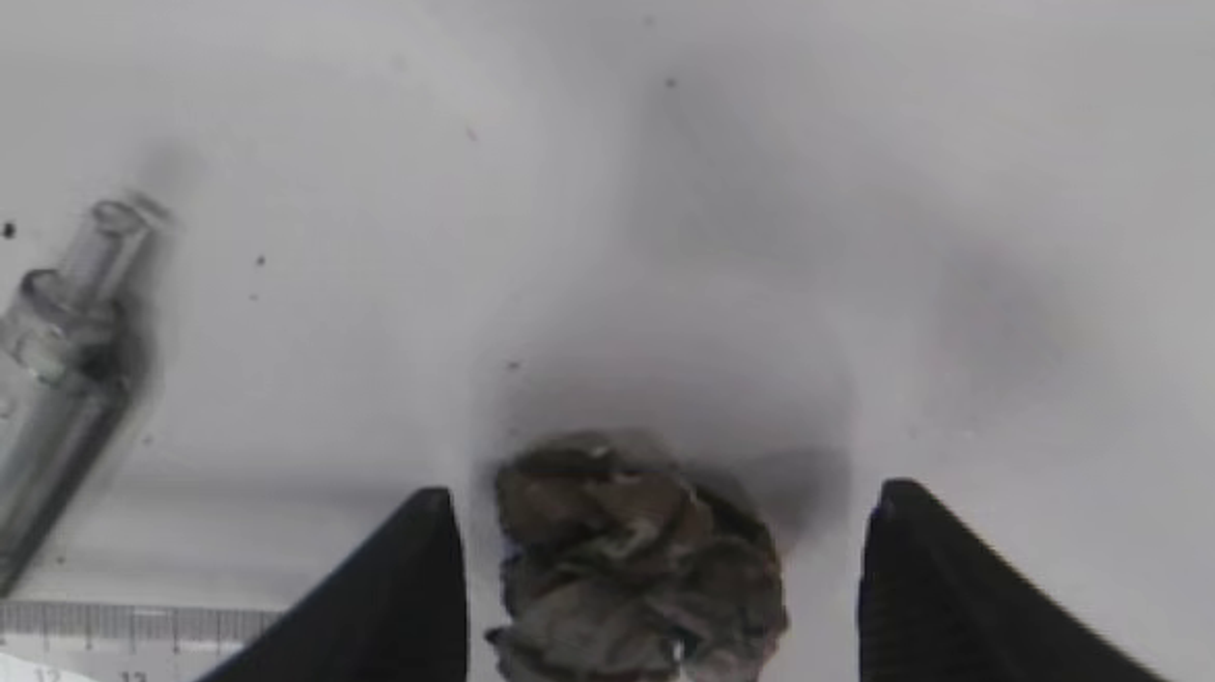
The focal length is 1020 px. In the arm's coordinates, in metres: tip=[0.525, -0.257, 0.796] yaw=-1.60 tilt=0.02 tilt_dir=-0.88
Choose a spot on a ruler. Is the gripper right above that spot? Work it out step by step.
Ruler: pixel (86, 666)
Where the gripper would land: (657, 515)
Error right in the image ≈ -0.069 m
Error up in the image ≈ -0.019 m
Image right, in the arm's axes = (cos(yaw), sin(yaw)) = (cos(-1.60), sin(-1.60)) = (-0.029, -1.000)
Image up, in the arm's axes = (-sin(yaw), cos(yaw)) = (1.000, -0.029)
Move = error right × image right + error up × image up = -0.069 × (-0.029, -1.000) + (-0.019) × (1.000, -0.029) = (-0.017, 0.070) m
Goal = tip + move = (0.525, -0.257) + (-0.017, 0.070) = (0.508, -0.187) m
Distance to move = √((-0.017)² + 0.070²) = 0.072 m
Lined up (within 0.02 m)? 0.072 ≥ 0.02, so no
